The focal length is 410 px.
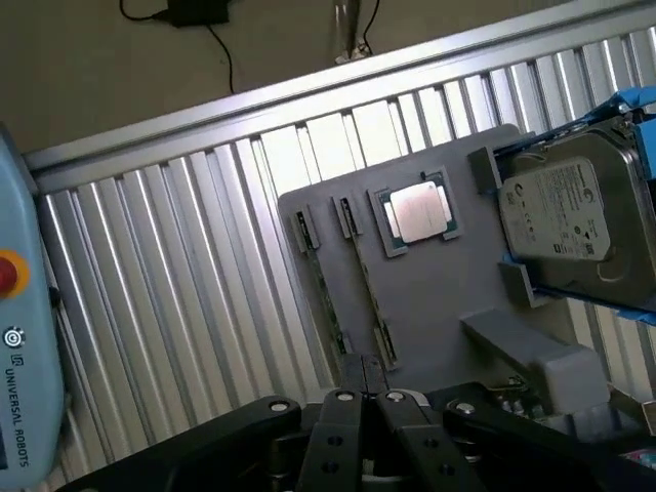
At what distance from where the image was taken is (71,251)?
13.47 inches

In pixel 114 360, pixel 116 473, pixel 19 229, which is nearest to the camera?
pixel 116 473

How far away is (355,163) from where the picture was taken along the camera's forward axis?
340 millimetres

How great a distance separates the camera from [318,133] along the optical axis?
337 mm

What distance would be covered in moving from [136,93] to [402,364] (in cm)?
117.2

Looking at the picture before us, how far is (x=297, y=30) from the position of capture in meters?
1.152

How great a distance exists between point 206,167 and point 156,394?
20.0 centimetres

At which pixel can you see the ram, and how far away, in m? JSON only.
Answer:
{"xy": [367, 287], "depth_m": 0.335}

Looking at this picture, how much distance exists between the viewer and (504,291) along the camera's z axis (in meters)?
0.336

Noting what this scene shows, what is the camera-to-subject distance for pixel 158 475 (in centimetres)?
7.5

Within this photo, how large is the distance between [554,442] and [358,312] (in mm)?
251

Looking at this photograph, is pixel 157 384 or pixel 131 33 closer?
pixel 157 384

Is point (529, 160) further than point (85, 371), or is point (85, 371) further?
point (85, 371)

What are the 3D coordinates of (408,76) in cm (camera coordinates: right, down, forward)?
(6.8, -14.6, 33.6)

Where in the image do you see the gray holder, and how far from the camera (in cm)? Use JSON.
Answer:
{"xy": [451, 293], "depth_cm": 33.5}

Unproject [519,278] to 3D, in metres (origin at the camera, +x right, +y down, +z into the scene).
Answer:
(0.146, 0.021, 0.304)

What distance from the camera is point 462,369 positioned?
338mm

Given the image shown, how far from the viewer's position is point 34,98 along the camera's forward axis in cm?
116.9

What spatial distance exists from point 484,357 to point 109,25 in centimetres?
134.6
